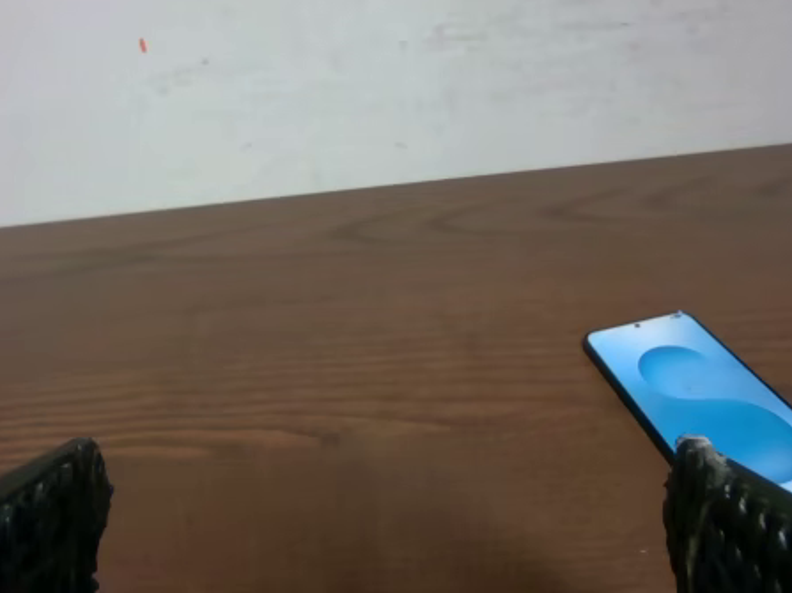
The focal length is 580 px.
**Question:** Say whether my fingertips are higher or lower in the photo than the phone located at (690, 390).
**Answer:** lower

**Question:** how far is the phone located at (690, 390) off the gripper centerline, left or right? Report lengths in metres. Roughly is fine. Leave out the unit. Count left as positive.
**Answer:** -0.16

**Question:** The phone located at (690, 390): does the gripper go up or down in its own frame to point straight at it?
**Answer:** down

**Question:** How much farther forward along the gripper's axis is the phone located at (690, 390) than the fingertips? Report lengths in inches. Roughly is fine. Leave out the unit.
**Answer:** 7

